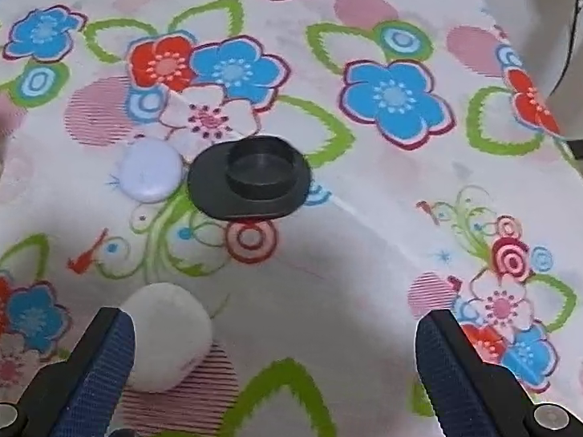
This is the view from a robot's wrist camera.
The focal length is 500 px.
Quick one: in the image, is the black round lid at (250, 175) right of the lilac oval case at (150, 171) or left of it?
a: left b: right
b
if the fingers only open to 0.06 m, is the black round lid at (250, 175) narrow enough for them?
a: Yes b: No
a
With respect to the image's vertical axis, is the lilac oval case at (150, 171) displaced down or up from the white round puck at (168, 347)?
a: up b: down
a
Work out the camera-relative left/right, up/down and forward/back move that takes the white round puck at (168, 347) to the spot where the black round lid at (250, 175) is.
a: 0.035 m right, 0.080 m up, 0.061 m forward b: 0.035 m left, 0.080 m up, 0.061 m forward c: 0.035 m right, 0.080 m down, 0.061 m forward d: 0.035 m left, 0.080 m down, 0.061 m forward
a
